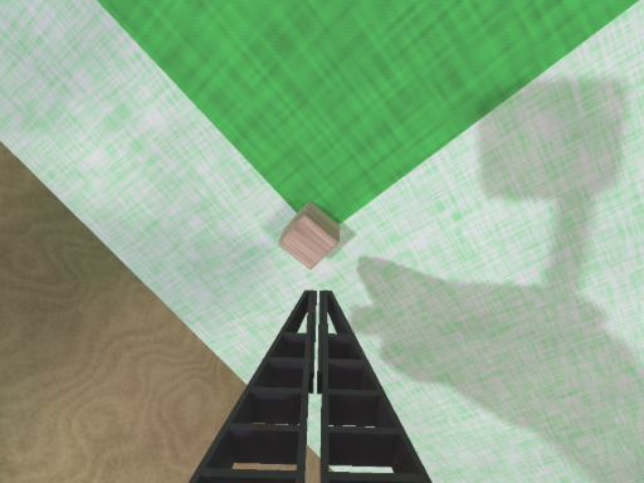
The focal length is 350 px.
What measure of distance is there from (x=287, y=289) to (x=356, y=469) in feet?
0.553

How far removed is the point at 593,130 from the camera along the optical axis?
0.492 ft

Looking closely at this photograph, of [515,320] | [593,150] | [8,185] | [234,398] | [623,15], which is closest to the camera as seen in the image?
[623,15]

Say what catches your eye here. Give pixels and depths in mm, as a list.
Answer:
- block (310, 235): 159 mm

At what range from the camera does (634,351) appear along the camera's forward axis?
0.659 ft

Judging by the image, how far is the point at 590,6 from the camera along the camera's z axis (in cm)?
13.1

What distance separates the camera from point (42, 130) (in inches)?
6.53

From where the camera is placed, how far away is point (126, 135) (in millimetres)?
164

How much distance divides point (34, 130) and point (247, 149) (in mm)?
101

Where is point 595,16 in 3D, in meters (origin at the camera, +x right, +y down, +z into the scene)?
(0.102, -0.084, 0.132)

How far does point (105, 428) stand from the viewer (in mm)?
229

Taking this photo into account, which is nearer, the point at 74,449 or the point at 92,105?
the point at 92,105

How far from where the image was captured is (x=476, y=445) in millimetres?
247

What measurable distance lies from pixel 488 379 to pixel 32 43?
0.949 feet

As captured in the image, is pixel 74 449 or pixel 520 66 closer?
pixel 520 66

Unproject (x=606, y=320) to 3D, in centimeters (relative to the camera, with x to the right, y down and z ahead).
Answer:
(15.5, 4.3, 19.2)

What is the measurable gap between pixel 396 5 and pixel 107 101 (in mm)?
129

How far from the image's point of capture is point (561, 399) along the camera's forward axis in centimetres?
22.1
